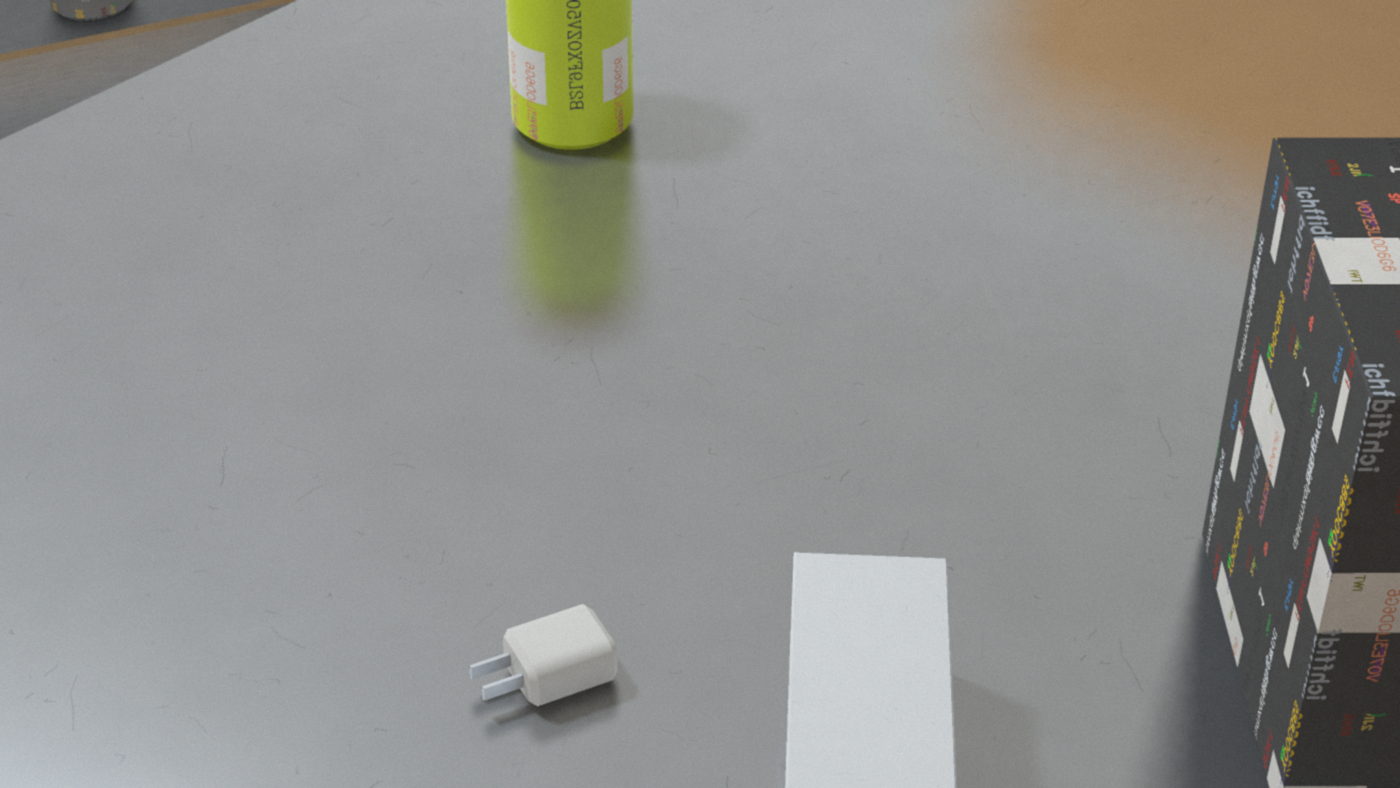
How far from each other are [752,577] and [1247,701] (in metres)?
0.204

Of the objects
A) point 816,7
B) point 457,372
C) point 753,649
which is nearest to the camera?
point 753,649

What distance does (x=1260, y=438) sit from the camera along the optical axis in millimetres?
912

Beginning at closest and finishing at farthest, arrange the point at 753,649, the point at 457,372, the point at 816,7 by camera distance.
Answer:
the point at 753,649
the point at 457,372
the point at 816,7

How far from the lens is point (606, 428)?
1067mm

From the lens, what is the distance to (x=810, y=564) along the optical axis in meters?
0.910

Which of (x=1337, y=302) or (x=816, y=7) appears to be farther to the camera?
(x=816, y=7)

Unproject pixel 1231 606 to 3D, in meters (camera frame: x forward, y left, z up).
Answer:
(0.959, -0.212, -0.085)

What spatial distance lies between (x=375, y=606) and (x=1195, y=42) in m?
0.618

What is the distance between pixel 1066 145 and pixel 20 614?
0.589 meters

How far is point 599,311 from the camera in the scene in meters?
1.137

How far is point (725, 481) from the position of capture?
3.409ft

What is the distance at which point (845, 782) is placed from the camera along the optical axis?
822 millimetres

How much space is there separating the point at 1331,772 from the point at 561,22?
21.49 inches

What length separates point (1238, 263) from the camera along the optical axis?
1171mm

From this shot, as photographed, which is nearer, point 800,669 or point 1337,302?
point 1337,302

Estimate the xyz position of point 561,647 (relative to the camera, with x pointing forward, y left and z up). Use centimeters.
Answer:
(92.7, 5.3, -9.8)

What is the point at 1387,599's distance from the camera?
82.2 cm

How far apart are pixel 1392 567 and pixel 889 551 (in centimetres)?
24.6

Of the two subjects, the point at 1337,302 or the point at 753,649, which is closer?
the point at 1337,302

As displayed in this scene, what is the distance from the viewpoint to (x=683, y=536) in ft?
3.315

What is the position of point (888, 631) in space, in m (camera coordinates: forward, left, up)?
(0.881, -0.069, -0.087)

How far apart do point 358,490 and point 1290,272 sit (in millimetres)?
406
